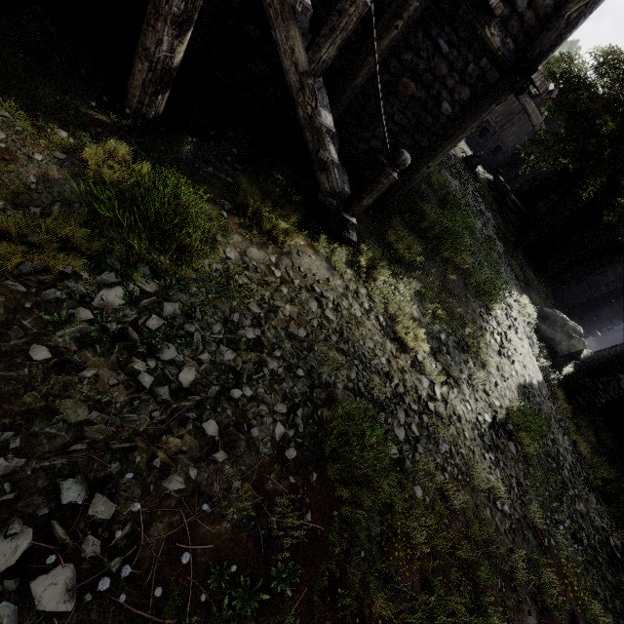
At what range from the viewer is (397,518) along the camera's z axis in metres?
3.63

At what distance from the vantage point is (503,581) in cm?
438

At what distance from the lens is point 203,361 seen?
3.16 metres

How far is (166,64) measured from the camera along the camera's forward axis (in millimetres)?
3697

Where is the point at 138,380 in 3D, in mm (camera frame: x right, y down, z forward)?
(-1484, 590, 2676)

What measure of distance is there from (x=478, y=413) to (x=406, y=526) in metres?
3.57

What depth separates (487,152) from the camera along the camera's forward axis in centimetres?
3206

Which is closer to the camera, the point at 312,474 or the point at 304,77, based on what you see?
the point at 312,474

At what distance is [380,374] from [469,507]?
7.72 ft

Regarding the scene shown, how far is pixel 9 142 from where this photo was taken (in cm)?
300

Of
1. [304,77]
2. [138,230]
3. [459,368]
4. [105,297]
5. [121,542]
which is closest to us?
[121,542]

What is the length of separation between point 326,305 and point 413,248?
3.78m

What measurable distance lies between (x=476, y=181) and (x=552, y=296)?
818 centimetres

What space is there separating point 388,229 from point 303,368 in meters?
4.70

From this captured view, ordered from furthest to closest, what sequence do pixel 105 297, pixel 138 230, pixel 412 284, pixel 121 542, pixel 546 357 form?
1. pixel 546 357
2. pixel 412 284
3. pixel 138 230
4. pixel 105 297
5. pixel 121 542

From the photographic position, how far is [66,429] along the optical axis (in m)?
2.25

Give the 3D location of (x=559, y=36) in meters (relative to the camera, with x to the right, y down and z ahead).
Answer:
(4.23, -4.71, 5.34)

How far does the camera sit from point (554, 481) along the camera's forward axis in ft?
22.9

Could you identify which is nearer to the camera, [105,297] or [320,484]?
[105,297]

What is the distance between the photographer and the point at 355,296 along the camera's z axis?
18.0ft

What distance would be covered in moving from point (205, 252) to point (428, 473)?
14.0 feet

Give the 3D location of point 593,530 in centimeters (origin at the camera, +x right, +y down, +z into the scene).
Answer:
(667, 519, 739)

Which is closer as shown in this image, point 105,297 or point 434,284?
point 105,297
